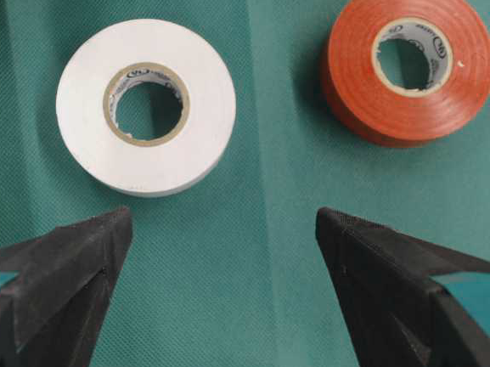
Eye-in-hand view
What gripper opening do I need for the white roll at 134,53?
Around 7.5 cm across.
